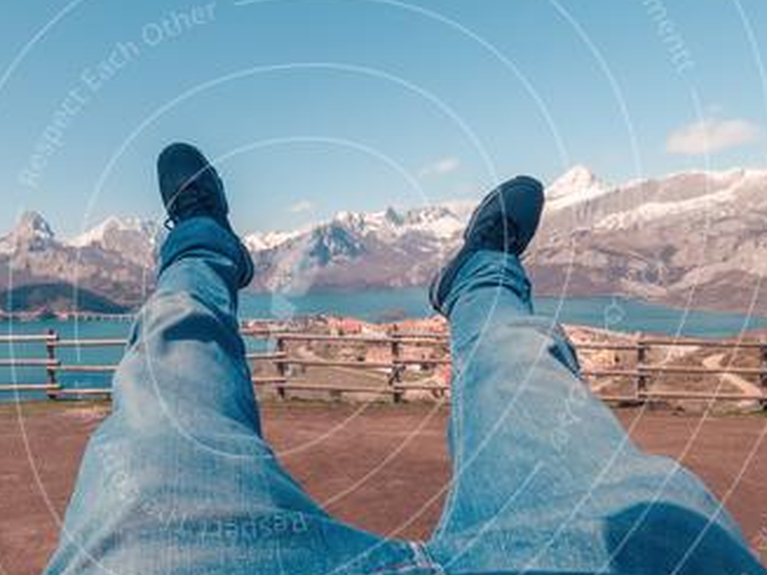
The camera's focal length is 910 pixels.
[INFO] width of the black sneaker at (195, 193): 90 mm
